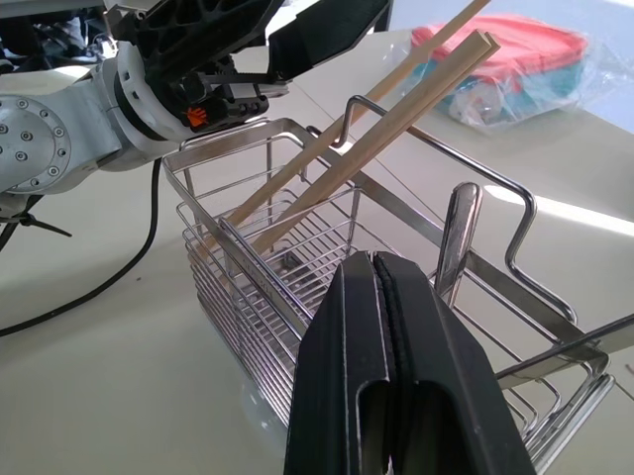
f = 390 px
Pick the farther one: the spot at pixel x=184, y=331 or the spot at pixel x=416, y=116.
spot at pixel x=184, y=331
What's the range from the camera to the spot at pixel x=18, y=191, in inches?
8.3
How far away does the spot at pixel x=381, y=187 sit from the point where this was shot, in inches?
7.5
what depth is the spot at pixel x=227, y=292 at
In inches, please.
8.7
